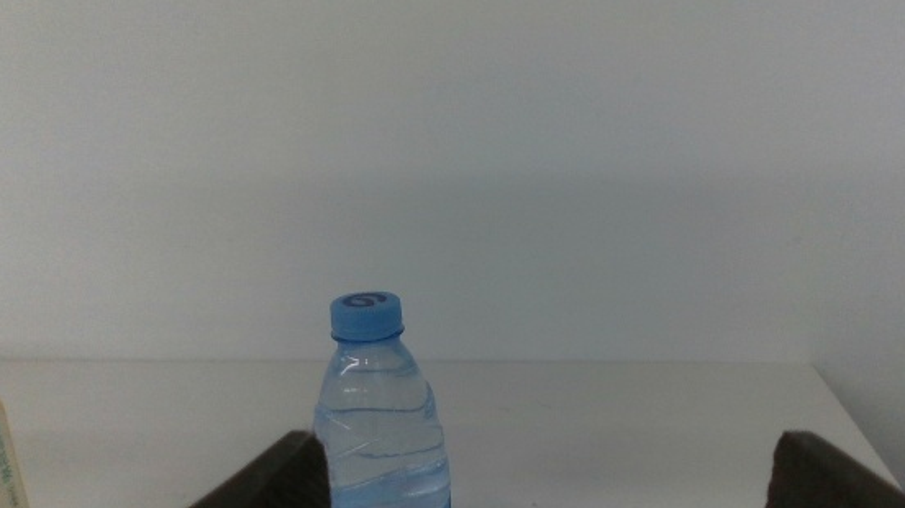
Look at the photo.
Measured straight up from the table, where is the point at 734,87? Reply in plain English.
It's 9.5 in up.
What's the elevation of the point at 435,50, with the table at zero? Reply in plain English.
It's 10.6 in up.
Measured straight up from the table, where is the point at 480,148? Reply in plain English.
It's 7.5 in up.
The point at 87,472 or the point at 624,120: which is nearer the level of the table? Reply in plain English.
The point at 87,472 is lower.
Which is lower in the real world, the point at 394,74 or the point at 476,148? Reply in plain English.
The point at 476,148 is lower.
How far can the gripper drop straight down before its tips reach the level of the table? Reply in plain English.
The drop is 8.1 in.
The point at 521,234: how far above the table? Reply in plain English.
Its height is 4.6 in.
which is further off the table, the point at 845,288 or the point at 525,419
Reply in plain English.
The point at 845,288 is higher.
